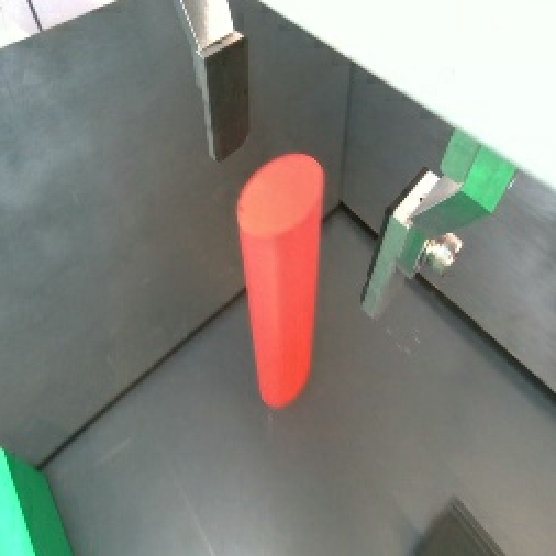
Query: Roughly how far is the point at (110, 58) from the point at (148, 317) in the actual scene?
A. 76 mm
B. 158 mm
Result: B
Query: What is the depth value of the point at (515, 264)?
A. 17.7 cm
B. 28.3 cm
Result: B
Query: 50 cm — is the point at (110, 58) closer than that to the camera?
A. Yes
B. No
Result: A
